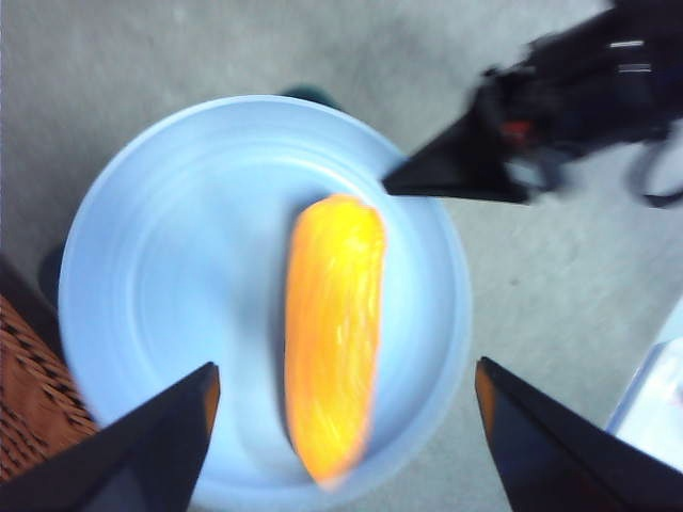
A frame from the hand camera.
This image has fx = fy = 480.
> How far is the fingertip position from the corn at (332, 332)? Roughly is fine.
0.10 m away.
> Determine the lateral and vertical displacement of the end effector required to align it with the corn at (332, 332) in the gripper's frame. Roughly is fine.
Move 0.01 m to the left and 0.04 m down.
